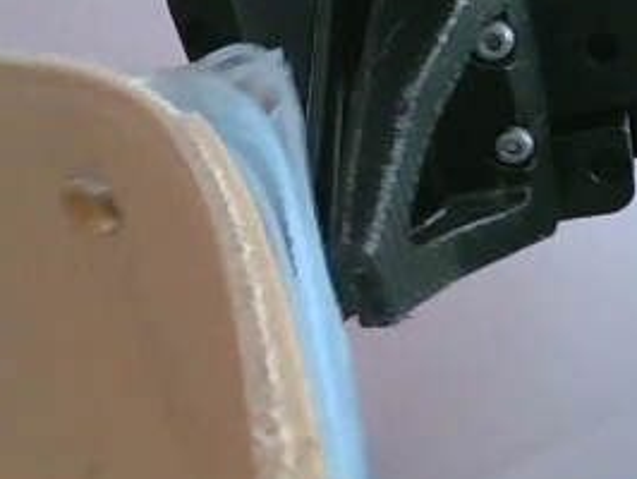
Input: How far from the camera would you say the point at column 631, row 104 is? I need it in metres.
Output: 0.201 metres
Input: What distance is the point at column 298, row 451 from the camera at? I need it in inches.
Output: 2.9 inches
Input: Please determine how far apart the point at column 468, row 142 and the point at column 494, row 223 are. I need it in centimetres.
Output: 1.8 centimetres
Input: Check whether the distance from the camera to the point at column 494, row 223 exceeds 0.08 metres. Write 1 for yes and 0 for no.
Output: 1
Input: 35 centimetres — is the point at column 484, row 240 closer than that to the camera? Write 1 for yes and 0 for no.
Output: 1
